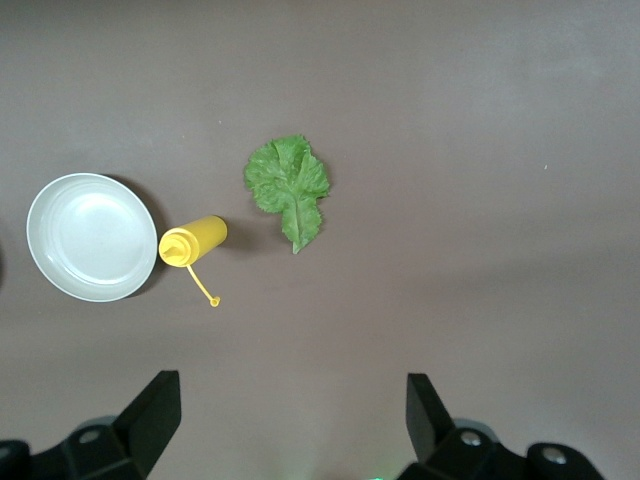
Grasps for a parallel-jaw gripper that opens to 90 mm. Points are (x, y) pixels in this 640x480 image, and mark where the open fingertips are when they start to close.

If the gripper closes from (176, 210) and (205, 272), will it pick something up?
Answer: Yes

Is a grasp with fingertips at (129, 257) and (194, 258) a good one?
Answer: No

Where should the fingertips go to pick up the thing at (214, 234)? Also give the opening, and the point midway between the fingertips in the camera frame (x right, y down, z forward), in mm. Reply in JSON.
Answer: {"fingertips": [[172, 219], [200, 267]], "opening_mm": 70, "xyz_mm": [-172, 3, 489]}

